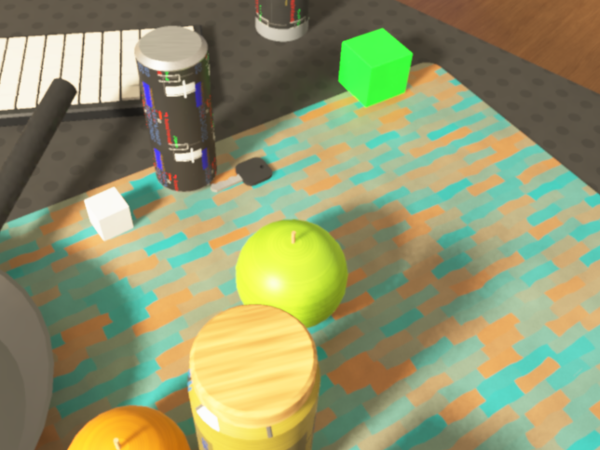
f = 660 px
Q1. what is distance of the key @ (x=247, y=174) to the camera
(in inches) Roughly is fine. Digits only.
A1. 23

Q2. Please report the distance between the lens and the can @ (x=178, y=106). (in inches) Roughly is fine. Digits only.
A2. 19

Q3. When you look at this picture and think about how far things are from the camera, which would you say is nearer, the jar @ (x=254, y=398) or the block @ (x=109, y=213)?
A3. jar

